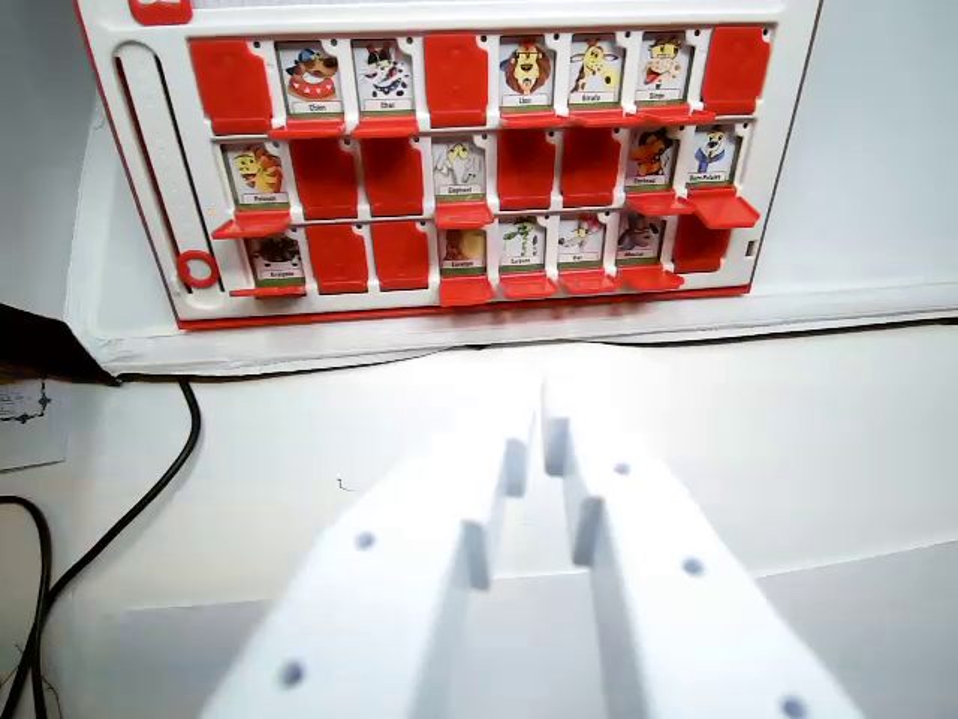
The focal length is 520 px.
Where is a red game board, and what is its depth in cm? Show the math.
Location: (449, 68)
Edges: (126, 164), (779, 164)
Apparent size = 779 - 126 = 653 px
Real size: about 31.4 cm
Depth = focal length * real size / apparent size = 520 * 31.4 / 653 = 25.0 cm
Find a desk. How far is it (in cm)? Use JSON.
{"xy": [300, 436], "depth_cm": 28.1}
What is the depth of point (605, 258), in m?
0.285
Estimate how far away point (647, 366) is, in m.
0.305
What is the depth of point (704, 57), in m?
0.239
